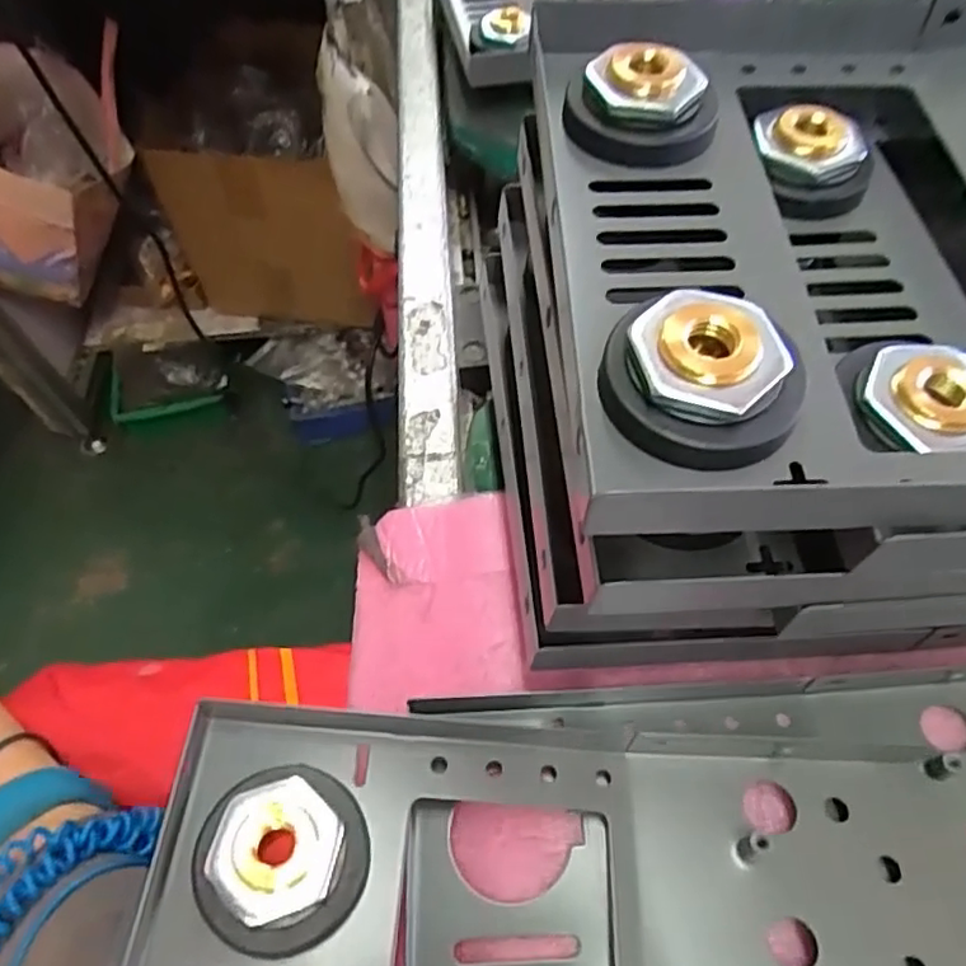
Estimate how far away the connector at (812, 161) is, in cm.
19.1
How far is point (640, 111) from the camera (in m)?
0.169
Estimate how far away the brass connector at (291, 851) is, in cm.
16.4
